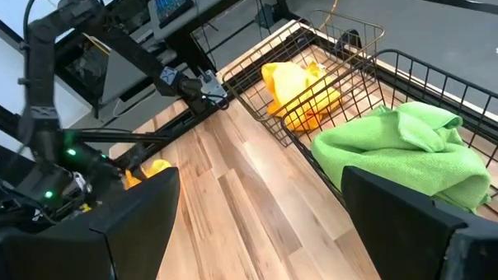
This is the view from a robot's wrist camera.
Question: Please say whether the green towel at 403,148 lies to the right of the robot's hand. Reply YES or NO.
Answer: YES.

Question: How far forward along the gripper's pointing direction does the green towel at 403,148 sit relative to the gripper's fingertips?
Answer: Approximately 199mm.

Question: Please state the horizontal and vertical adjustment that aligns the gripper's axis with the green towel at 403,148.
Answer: Right by 188mm, down by 75mm.

